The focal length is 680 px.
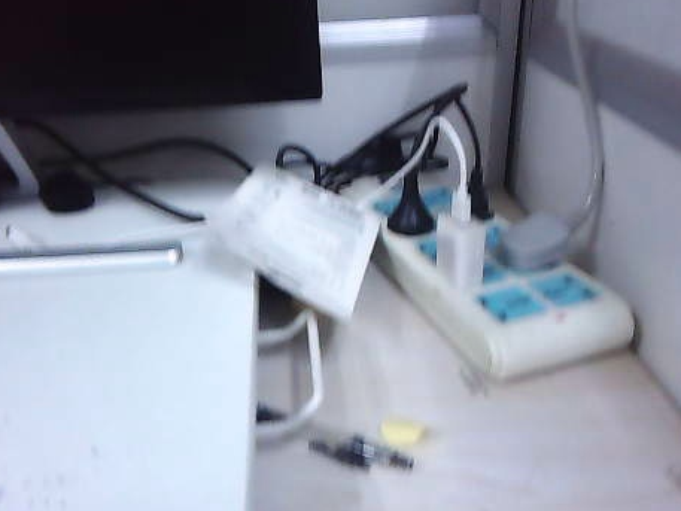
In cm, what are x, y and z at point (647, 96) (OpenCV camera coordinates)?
(18.5, -9.6, 41.9)

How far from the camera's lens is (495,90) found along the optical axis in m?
0.625

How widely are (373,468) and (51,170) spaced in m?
0.369

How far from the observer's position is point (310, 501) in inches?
13.25

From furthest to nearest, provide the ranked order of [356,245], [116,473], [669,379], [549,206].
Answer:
1. [549,206]
2. [356,245]
3. [669,379]
4. [116,473]

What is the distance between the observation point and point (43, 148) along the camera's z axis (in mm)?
567

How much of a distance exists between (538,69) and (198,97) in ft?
0.977

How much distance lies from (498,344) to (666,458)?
0.344 feet

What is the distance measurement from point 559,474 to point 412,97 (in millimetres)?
377

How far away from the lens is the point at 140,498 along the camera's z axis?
0.851 feet

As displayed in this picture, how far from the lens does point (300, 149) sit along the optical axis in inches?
24.74

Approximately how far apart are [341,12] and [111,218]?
0.273m

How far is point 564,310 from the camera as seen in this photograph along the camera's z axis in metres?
0.430

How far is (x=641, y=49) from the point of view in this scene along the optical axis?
1.391ft

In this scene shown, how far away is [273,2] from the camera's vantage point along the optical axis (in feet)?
1.385

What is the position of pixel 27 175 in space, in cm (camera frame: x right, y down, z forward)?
(-24.0, -6.2, 51.9)

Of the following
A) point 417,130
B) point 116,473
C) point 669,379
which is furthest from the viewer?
point 417,130

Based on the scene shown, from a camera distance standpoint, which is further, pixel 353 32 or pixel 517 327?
pixel 353 32

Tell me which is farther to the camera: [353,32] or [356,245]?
[353,32]

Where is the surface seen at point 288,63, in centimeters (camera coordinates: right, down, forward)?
(-3.4, -12.4, 44.0)

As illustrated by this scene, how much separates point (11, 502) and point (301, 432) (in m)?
0.162

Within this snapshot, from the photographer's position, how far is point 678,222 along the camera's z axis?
0.393 m

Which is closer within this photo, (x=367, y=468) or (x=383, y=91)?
(x=367, y=468)
